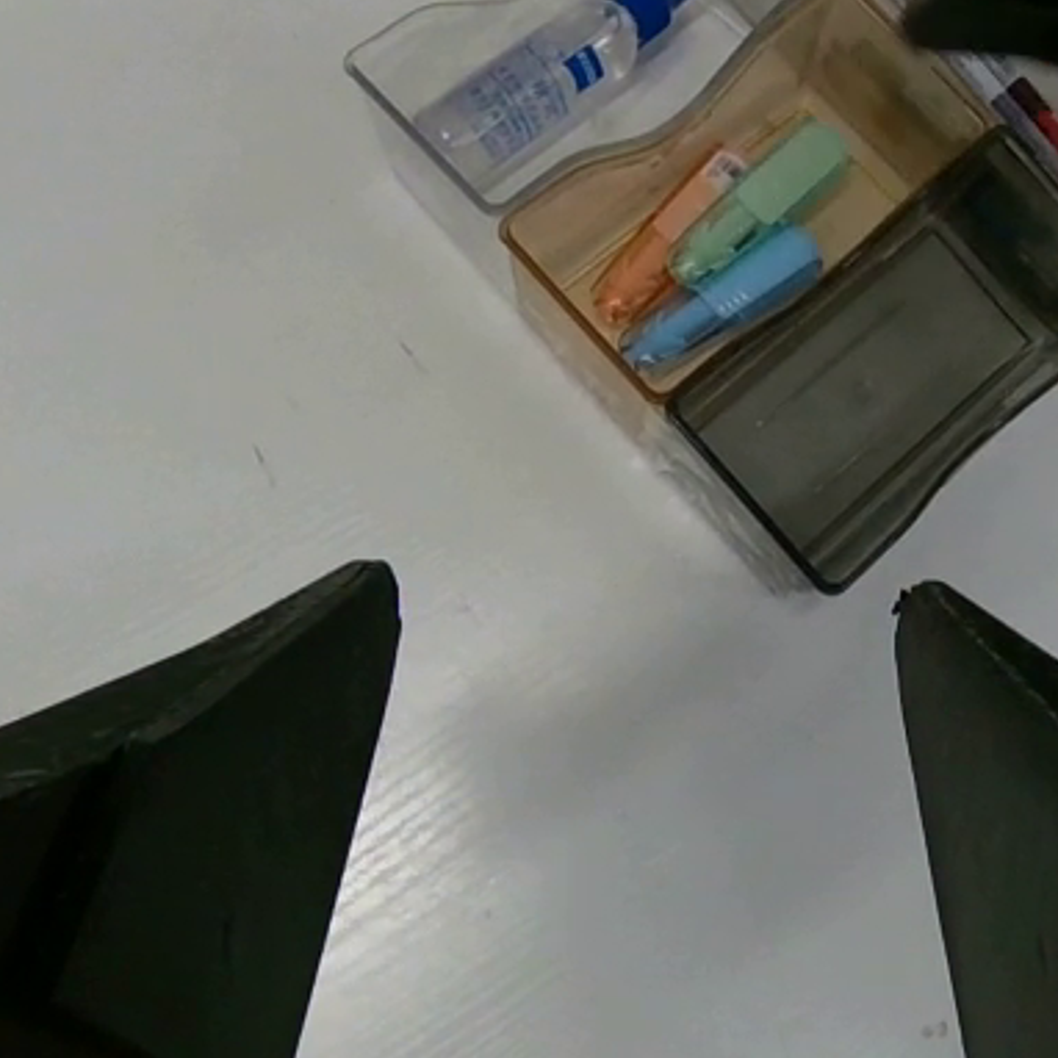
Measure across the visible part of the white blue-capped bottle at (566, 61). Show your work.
Physical size ≈ 3.2 cm
Edges: (543, 28), (595, 103)
Size in the image = √((595 − 543)² + (103 − 28)²) = 91 px
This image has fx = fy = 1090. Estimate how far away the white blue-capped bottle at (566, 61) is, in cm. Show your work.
Depth = focal length × physical size ÷ size in the image = 1090 × 3.2 ÷ 91 = 38.3 cm
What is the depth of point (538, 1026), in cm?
34.9
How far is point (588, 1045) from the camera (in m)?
0.349
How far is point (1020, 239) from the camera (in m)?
0.409
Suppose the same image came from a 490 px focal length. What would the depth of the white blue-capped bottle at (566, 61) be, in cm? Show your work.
Depth = focal length × physical size ÷ size in the image = 490 × 3.2 ÷ 91 = 17.2 cm
